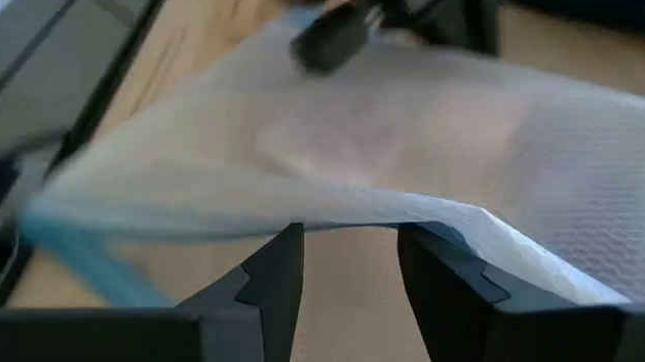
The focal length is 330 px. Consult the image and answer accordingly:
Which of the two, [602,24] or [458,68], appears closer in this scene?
[458,68]

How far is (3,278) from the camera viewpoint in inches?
6.15

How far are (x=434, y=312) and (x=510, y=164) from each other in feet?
0.390

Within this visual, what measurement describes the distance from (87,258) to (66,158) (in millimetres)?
83

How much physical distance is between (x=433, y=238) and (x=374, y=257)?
6.9cm

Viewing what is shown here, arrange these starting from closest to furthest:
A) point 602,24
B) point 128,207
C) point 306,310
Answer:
point 306,310 → point 128,207 → point 602,24

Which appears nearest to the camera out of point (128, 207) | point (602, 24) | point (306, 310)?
point (306, 310)

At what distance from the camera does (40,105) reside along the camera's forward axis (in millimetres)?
249

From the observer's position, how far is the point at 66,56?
289 mm

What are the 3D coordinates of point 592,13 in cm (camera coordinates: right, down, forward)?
(20.5, -12.7, 25.0)

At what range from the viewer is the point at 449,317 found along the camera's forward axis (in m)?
0.073

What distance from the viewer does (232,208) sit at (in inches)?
6.70

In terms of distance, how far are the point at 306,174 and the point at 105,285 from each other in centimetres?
11.2

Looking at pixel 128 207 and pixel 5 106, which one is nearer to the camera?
pixel 128 207

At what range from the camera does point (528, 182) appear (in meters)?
0.162

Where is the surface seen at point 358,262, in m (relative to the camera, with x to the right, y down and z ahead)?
(0.017, 0.038, 0.155)

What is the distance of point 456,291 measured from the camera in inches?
2.72

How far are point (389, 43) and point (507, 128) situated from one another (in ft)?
0.293

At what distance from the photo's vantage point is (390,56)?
21.2cm

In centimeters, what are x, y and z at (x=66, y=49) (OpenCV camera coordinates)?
(-23.1, -11.9, 29.7)

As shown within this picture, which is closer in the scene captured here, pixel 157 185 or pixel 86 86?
pixel 157 185

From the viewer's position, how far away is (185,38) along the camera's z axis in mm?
291

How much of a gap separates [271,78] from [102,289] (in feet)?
0.525
